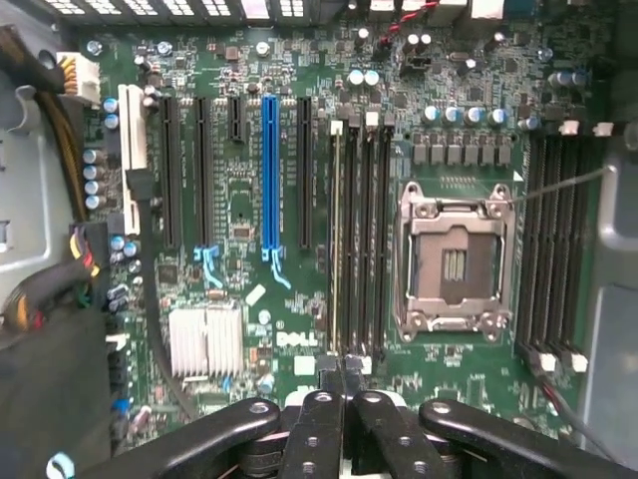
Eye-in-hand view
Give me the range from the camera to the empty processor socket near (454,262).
25.0 centimeters
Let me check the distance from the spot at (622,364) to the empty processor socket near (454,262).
11.4 centimeters
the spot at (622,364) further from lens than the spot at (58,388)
yes
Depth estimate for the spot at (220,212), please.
24.6 centimeters
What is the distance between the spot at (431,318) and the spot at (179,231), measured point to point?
16.8 centimeters
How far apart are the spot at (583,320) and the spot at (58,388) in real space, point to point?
30.9 centimeters
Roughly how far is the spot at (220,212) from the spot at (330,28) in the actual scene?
12.9 centimeters
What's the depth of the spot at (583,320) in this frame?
25.7 centimeters
